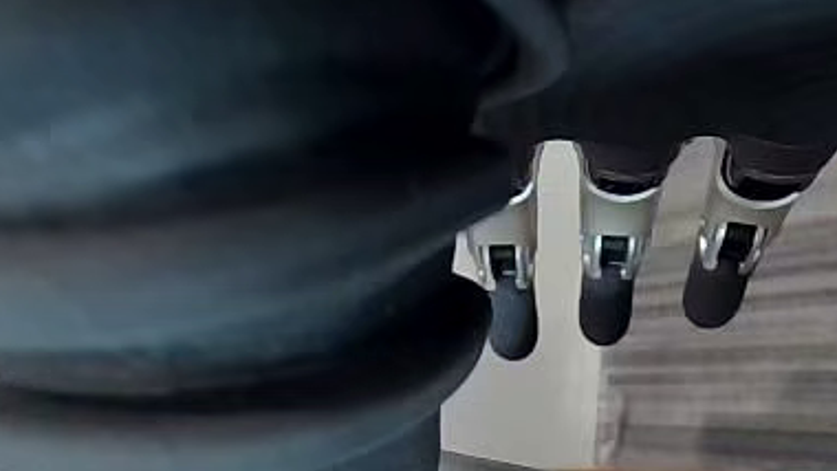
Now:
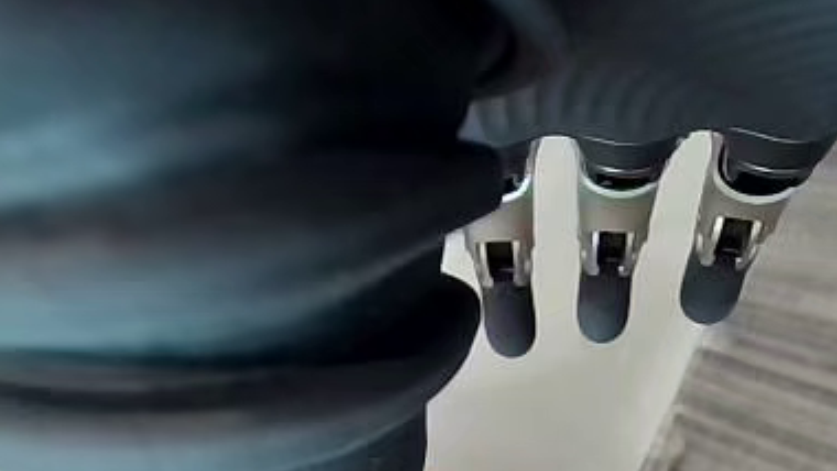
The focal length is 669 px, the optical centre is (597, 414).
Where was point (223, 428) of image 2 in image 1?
on the gripper
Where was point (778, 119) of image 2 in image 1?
on the gripper
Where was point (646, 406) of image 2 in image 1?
[575, 380]
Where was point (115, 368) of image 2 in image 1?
on the gripper
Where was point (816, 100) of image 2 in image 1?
on the gripper
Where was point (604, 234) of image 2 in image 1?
on the gripper
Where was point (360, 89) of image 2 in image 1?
on the gripper
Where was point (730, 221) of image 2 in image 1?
on the gripper
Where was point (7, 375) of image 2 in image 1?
on the gripper
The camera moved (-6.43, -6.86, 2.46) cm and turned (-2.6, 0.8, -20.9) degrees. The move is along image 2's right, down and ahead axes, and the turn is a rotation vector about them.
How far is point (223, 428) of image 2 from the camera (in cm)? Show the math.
Same point in image 1: it moves with the camera, so can't triangulate
Depth by eye ≈ 5.0 cm
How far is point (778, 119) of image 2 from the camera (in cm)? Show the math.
Same point in image 1: it moves with the camera, so can't triangulate
Depth by eye ≈ 7.9 cm
